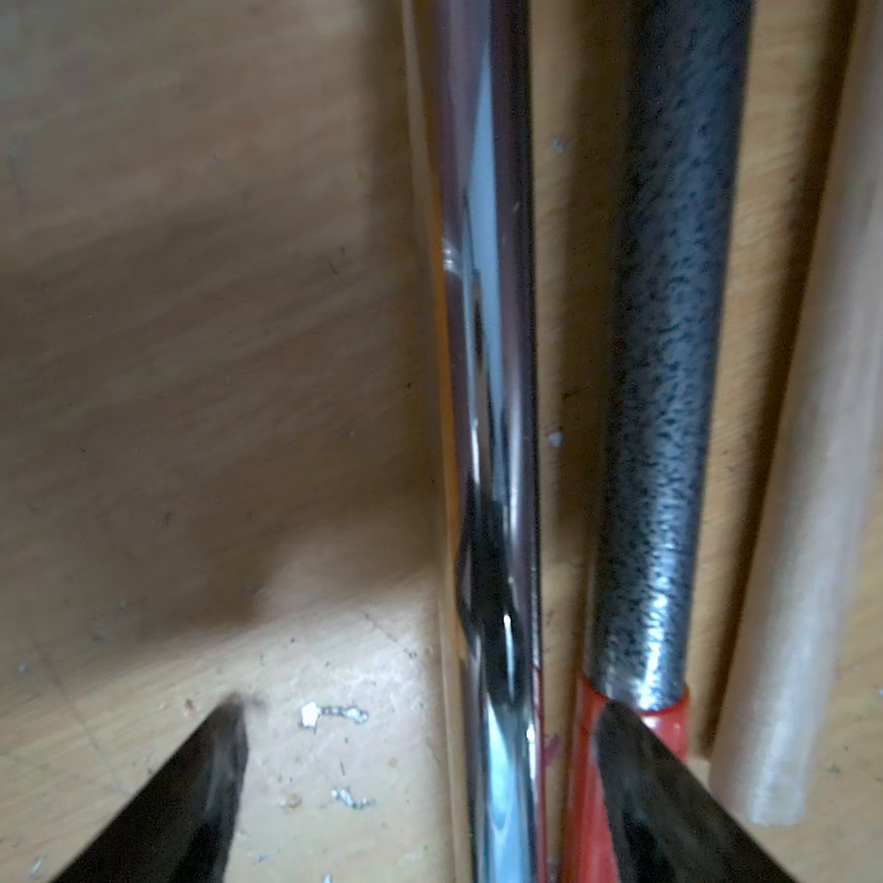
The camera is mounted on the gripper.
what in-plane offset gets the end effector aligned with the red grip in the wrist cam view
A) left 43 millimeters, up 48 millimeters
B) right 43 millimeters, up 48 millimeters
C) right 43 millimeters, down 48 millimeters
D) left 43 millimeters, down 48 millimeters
C
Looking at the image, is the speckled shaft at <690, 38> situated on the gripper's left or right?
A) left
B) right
B
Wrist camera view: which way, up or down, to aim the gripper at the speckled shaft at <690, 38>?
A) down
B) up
B
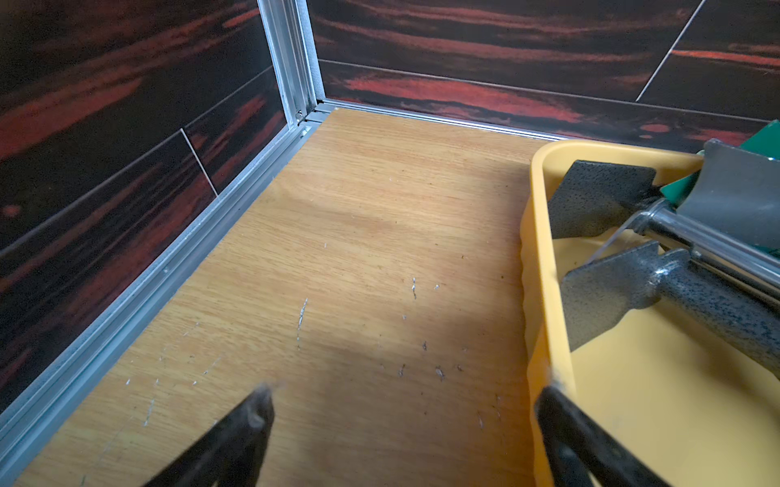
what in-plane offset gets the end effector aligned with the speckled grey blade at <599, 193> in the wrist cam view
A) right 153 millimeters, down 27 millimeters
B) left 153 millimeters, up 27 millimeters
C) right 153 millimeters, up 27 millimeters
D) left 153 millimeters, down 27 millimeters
C
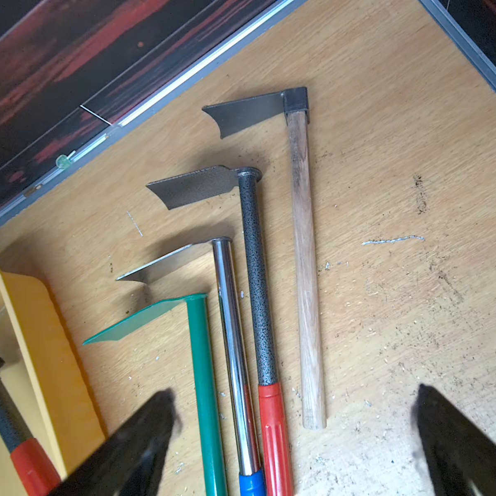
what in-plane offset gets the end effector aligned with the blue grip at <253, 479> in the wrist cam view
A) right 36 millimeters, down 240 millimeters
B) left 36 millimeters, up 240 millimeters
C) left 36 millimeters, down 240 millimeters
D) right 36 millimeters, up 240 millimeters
C
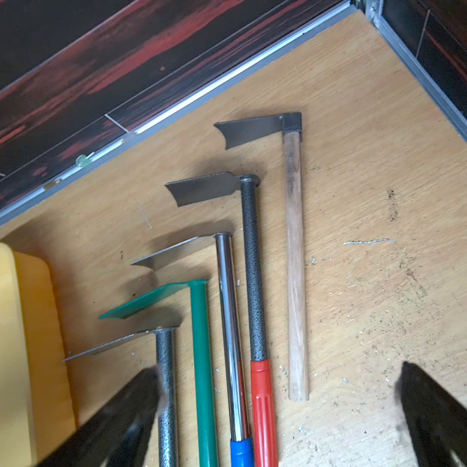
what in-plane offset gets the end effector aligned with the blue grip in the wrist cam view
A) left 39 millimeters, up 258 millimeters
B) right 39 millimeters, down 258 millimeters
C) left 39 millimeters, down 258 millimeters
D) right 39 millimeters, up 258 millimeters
C
